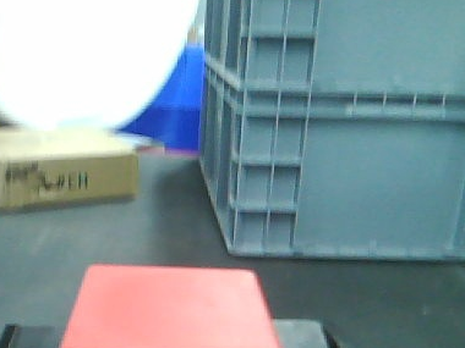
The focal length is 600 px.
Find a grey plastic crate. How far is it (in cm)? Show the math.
Pixel: (412, 176)
Endpoints: (361, 257), (376, 95)
Size in the image = √((376 - 361)² + (257 - 95)²) = 163 px
Real size ≈ 21.6 cm
Depth = focal length × real size / size in the image = 600 × 21.6 / 163 = 79.5 cm
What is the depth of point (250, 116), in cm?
76.5
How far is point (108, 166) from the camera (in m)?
1.035
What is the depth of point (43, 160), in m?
0.986
